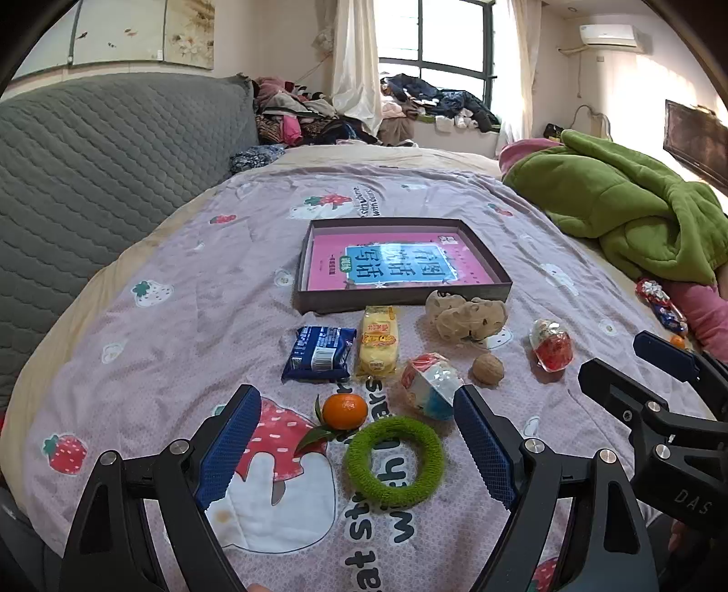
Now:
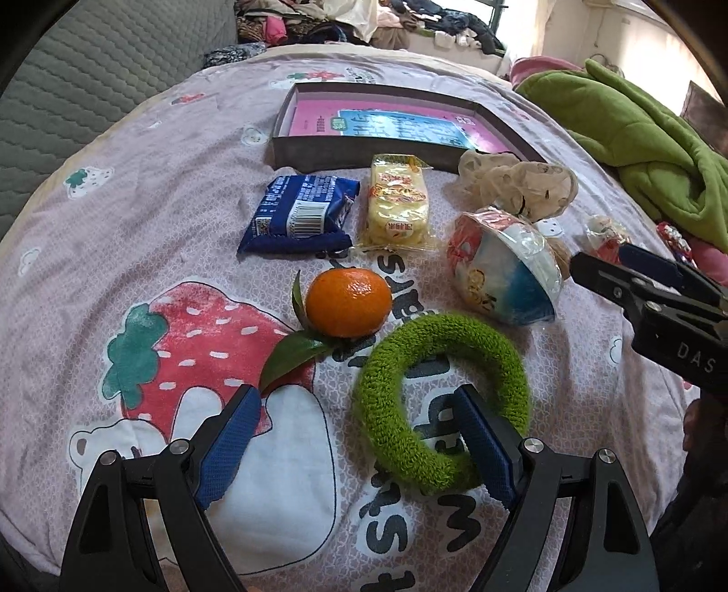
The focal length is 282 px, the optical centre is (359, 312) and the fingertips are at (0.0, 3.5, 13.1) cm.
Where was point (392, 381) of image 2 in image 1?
[362, 449]
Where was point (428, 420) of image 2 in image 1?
[385, 471]
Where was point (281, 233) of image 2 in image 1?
[308, 368]
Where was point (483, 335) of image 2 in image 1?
[414, 426]
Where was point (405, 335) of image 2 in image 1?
[370, 427]
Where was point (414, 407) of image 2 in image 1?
[377, 464]
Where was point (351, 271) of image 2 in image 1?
[346, 395]
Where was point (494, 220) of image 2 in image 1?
[422, 363]
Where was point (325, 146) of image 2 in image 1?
[334, 296]
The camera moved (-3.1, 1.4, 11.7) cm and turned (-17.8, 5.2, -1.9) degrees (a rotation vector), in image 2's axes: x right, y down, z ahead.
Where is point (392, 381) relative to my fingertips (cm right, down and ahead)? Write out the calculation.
In image 1: (362, 449)
Lens distortion: small
Without the rotation = (362, 449) rotated by (17.8, -5.2, 1.9) degrees = (334, 352)
Parallax in x = 334 − 392 = -58 px
Pixels from centre = 334 − 359 = -25 px
Depth = (focal length × move right − pixels from centre × move ahead) ÷ parallax = (282 × (-3.1) − (-25) × 11.7) ÷ (-58) = (-874.2 − (-292.5)) ÷ (-58) = -581.7 ÷ (-58) = 10.0 cm
Right of the camera = (x − centre x) × depth ÷ focal length = (392 − 359) × 10.0 ÷ 282 = 1.2 cm
Down from the camera = (y − centre y) × depth ÷ focal length = (381 − 312) × 10.0 ÷ 282 = 2.4 cm
Offset = (right, down, depth) − fingertips = (1.2, 2.4, 10.0) − (0.0, 3.5, 13.1) = (1.2, -1.1, -3.1) cm
Would the fingertips close on that exact spot? maybe
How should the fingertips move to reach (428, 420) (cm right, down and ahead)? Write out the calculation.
In image 1: (385, 471)
Lens distortion: large, but it has little effect on this depth
Without the rotation = (385, 471) rotated by (17.8, -5.2, 1.9) degrees = (354, 370)
Parallax in x = 354 − 428 = -74 px
Pixels from centre = 354 − 359 = -5 px
Depth = (focal length × move right − pixels from centre × move ahead) ÷ parallax = (282 × (-3.1) − (-5) × 11.7) ÷ (-74) = (-874.2 − (-58.5)) ÷ (-74) = -815.7 ÷ (-74) = 11.0 cm
Right of the camera ≈ 2.9 cm
Down from the camera ≈ 4.5 cm
Offset = (right, down, depth) − fingertips = (2.9, 4.5, 11.0) − (0.0, 3.5, 13.1) = (2.9, 1.0, -2.1) cm
Would the fingertips close on that exact spot? maybe
